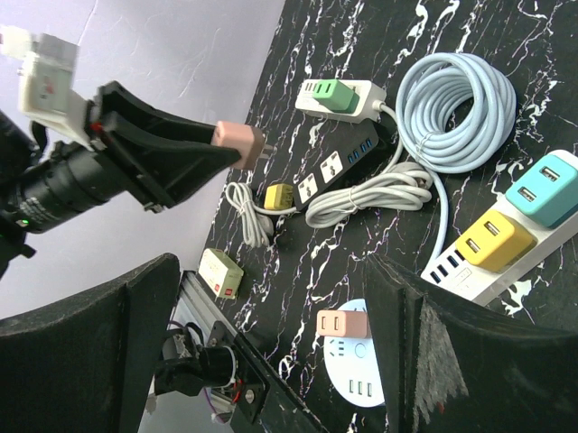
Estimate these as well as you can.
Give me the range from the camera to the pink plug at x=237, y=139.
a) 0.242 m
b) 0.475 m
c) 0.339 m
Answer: c
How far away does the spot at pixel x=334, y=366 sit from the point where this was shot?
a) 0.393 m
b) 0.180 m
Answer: a
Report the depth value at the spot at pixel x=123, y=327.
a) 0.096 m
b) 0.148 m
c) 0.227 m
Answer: a
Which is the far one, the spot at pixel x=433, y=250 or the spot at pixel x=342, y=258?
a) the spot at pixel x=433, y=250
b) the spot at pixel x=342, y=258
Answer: b
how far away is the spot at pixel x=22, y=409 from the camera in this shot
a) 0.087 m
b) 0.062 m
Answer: b
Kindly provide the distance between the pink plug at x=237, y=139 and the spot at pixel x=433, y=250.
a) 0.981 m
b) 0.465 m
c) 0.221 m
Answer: c
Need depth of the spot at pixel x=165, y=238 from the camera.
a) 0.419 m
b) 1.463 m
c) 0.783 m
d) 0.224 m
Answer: c
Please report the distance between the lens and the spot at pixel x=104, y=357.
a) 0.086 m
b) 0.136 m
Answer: a
